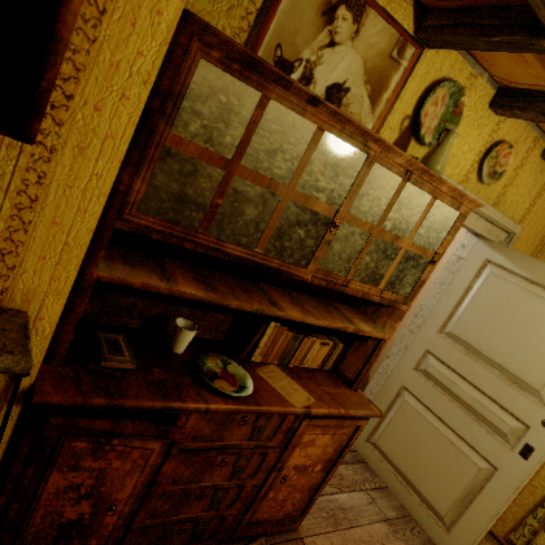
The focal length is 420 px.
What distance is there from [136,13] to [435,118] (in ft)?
6.56

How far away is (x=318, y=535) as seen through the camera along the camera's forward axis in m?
2.78

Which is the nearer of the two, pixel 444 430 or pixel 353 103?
pixel 353 103

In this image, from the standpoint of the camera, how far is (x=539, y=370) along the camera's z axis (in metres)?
3.04

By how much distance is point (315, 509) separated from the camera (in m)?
2.98

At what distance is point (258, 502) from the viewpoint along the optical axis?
2.33 meters

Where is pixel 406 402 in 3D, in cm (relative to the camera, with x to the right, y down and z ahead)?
(107, 105, 363)

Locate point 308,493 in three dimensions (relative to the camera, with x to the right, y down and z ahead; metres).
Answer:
(0.19, 1.29, 2.58)

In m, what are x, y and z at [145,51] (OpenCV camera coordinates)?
(-0.33, -0.58, 1.01)

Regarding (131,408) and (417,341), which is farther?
(417,341)

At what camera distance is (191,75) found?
1199 mm

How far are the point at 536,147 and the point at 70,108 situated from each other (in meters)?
3.28

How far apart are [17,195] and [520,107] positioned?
8.92 ft

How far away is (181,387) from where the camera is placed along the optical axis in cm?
171

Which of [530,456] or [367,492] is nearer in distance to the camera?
[530,456]

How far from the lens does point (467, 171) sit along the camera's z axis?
2.91 metres

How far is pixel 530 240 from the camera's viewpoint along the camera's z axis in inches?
150

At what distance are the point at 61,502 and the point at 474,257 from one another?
126 inches

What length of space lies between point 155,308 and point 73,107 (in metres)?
1.15

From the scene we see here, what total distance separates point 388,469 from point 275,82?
10.9 feet

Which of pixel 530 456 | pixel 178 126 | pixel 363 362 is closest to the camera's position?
pixel 178 126

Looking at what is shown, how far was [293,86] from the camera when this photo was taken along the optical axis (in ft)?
4.55

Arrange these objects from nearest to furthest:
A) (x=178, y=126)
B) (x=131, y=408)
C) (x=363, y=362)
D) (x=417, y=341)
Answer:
1. (x=178, y=126)
2. (x=131, y=408)
3. (x=363, y=362)
4. (x=417, y=341)
